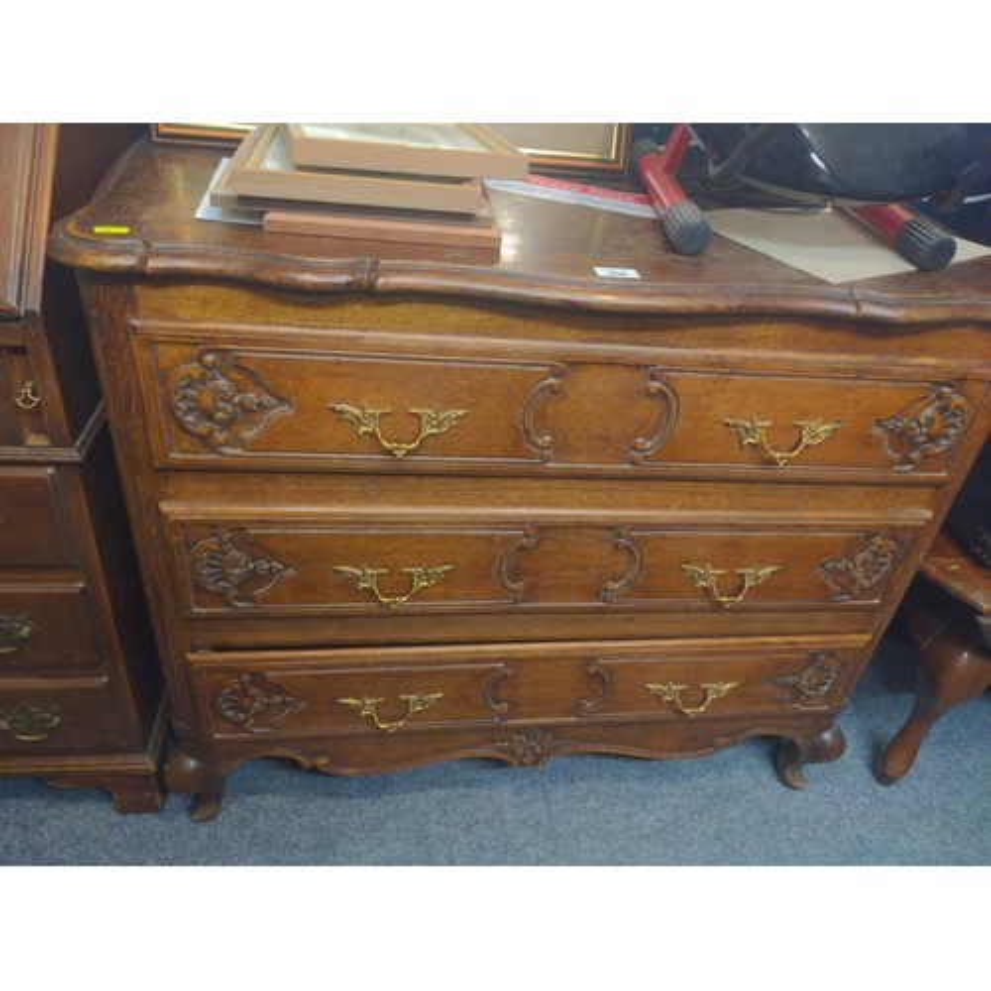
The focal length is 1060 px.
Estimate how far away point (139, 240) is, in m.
1.151
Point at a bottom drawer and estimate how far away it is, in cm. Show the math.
Location: (516, 686)
Edge pixels: (195, 692), (855, 668)
Apparent size = √((855 - 195)² + (692 - 668)²) = 660 px
Actual size ≈ 95.6 cm
Distance = focal length · actual size / apparent size = 1060 · 95.6 / 660 = 153.5 cm
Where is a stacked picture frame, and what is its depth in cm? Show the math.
Location: (369, 183)
Edge pixels: (219, 179), (520, 179)
Apparent size = 520 - 219 = 301 px
Actual size ≈ 34.0 cm
Distance = focal length · actual size / apparent size = 1060 · 34.0 / 301 = 119.7 cm
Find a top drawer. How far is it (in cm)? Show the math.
Location: (536, 415)
Edge pixels: (149, 397), (964, 433)
Apparent size = √((964 - 149)² + (433 - 397)²) = 816 px
Actual size ≈ 98.4 cm
Distance = focal length · actual size / apparent size = 1060 · 98.4 / 816 = 127.8 cm
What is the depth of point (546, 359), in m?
1.248
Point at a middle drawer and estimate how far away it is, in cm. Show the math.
Location: (520, 563)
Edge pixels: (175, 563), (900, 563)
Apparent size = 900 - 175 = 725 px
Actual size ≈ 96.3 cm
Distance = focal length · actual size / apparent size = 1060 · 96.3 / 725 = 140.8 cm
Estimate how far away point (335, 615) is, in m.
1.435
